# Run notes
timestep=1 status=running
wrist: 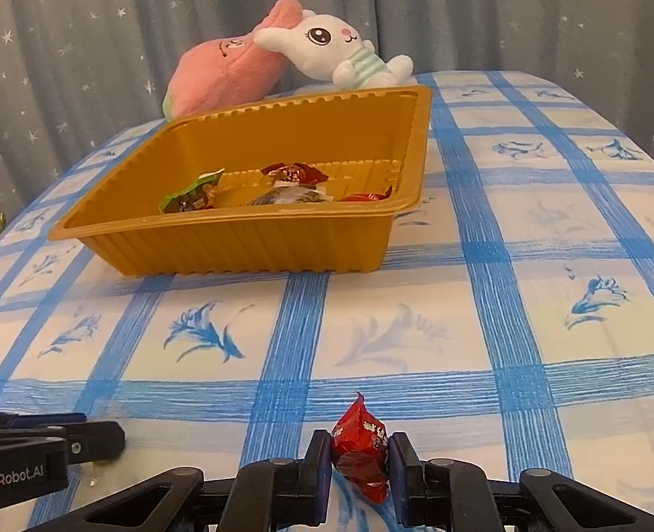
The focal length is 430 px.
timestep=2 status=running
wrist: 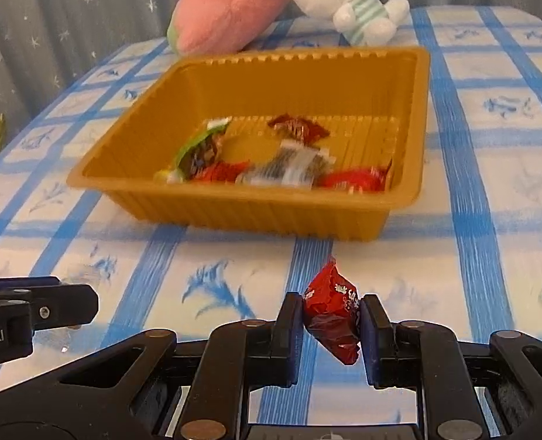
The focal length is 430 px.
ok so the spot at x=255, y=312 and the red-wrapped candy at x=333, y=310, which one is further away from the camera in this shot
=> The spot at x=255, y=312
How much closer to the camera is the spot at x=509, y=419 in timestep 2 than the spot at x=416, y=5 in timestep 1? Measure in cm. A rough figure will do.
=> 60 cm
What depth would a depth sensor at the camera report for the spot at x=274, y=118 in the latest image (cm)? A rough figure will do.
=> 45 cm
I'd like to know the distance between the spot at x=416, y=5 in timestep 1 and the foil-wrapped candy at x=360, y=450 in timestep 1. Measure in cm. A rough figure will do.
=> 77 cm
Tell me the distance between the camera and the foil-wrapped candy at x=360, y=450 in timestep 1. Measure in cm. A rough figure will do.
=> 12 cm
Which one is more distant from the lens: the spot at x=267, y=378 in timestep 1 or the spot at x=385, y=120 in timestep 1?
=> The spot at x=385, y=120 in timestep 1
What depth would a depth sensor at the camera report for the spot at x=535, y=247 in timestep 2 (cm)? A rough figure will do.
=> 26 cm
